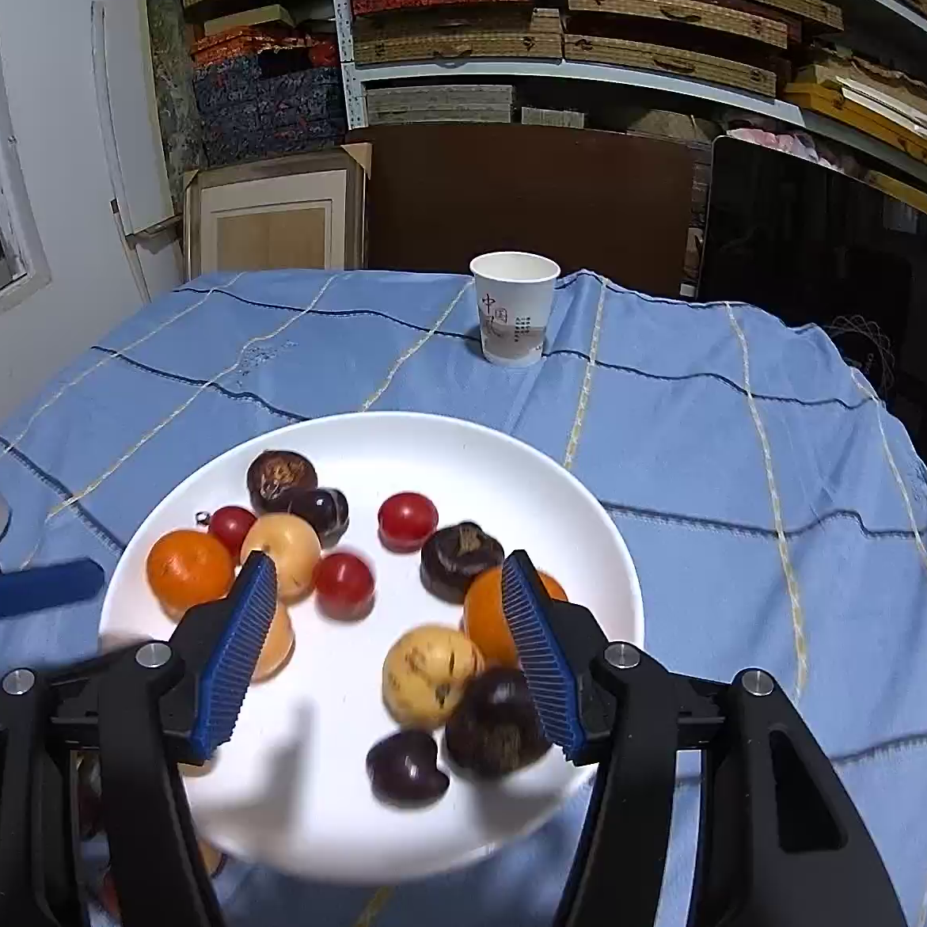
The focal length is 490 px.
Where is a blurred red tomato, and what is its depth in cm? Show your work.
Pixel: (343, 585)
Edges: (314, 587), (375, 587)
Size in pixels = 375 - 314 = 61 px
True size ~ 2.8 cm
Depth = focal length * true size / size in pixels = 490 * 2.8 / 61 = 22.5 cm
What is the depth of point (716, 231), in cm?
84.3
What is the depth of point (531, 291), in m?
0.35
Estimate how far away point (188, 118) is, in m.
1.28
